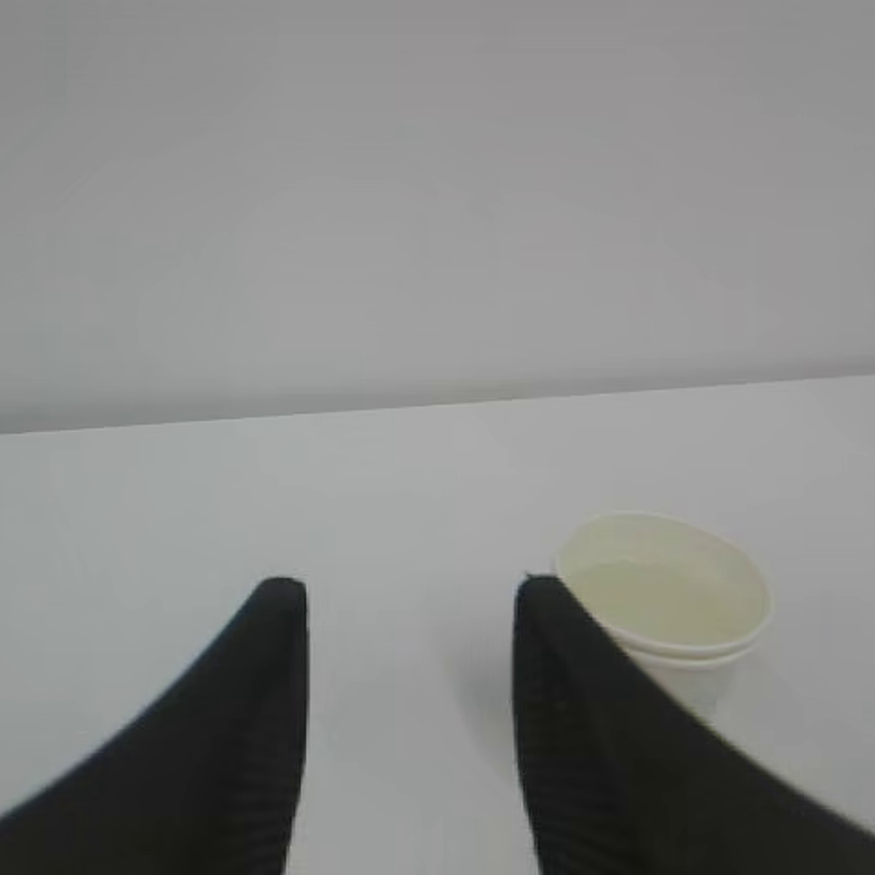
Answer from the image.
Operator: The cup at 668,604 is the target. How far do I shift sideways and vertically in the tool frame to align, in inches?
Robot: right: 3.6 inches, then down: 4.1 inches
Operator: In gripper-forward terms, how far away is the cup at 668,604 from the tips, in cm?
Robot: around 16.8 centimetres
